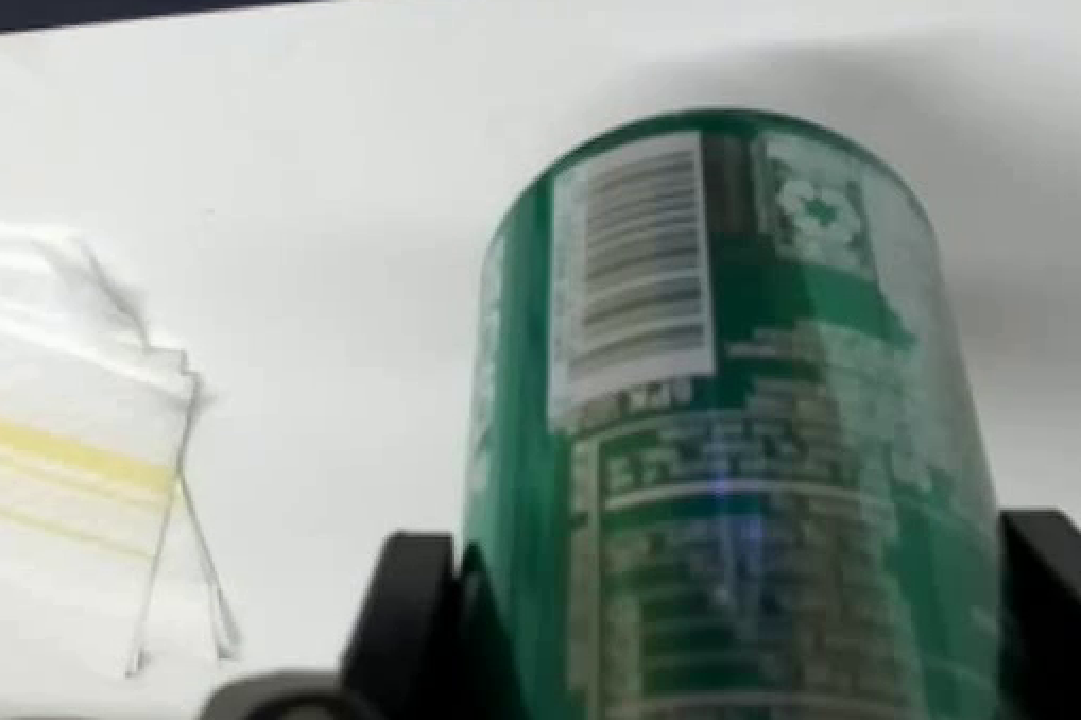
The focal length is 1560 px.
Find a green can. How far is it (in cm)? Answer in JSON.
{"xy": [733, 561], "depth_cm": 13.0}
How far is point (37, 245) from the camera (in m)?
0.270
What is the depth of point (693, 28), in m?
0.206
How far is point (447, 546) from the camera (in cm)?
15.6
